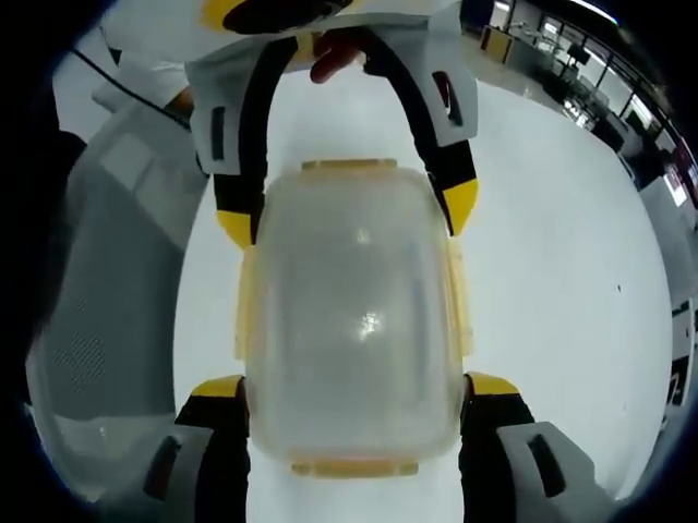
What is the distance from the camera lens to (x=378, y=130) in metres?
0.25

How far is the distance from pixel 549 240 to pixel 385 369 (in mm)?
240

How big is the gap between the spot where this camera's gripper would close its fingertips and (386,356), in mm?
10

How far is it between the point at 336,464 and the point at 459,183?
162mm

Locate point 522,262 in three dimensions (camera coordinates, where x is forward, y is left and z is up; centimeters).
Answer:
(18.8, -17.3, 0.6)

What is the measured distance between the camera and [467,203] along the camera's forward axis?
0.11 meters

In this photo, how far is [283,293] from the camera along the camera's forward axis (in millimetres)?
133

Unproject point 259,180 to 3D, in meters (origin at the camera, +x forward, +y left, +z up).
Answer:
(0.100, 0.045, 0.042)

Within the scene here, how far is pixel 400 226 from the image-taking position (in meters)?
0.15

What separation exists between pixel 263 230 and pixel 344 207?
0.178ft

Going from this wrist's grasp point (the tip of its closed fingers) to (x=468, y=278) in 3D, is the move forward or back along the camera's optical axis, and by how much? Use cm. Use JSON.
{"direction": "forward", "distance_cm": 5.7}

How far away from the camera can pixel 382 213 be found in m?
0.15

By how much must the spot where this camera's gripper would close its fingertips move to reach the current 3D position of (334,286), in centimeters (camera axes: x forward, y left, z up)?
(1.3, 2.2, 4.4)

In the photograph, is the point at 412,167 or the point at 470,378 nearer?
the point at 470,378

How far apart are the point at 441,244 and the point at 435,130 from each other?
8.7cm

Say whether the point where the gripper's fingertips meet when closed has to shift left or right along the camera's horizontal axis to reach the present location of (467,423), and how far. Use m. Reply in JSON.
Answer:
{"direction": "right", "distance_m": 0.036}

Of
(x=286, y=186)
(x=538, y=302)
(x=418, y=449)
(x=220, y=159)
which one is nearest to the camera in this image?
(x=220, y=159)

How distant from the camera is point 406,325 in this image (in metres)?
0.14

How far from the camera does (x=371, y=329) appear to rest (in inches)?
5.31

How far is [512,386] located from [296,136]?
31.5 cm

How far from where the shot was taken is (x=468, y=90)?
61 mm

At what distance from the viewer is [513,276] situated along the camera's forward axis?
0.18 metres

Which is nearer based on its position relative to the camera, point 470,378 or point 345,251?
point 470,378

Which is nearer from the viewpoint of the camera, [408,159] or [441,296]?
[441,296]

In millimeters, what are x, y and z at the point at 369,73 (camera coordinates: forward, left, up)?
(313, -32, 359)

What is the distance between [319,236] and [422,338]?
0.294 ft

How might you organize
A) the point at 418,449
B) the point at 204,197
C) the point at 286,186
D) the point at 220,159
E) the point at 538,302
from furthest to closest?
the point at 204,197 > the point at 538,302 > the point at 286,186 > the point at 418,449 > the point at 220,159
